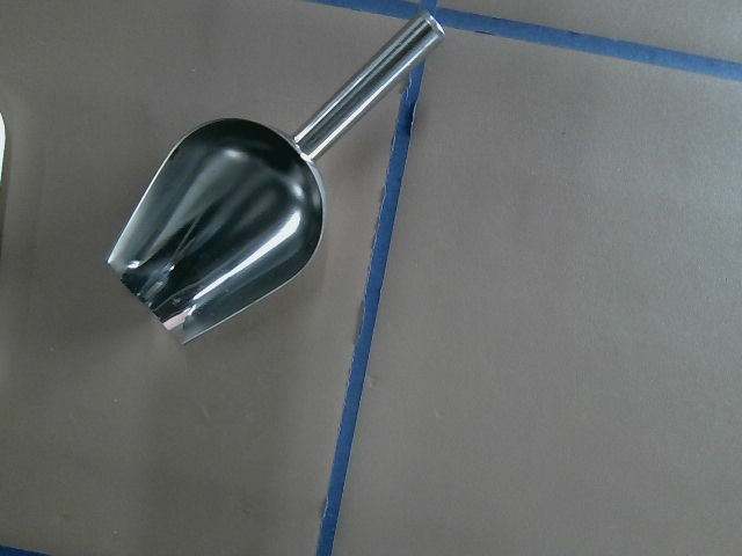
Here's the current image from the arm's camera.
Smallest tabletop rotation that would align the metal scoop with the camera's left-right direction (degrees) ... 43 degrees
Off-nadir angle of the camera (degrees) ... 7 degrees
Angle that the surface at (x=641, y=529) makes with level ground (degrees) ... 0 degrees
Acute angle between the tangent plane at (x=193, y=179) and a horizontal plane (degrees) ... 12 degrees
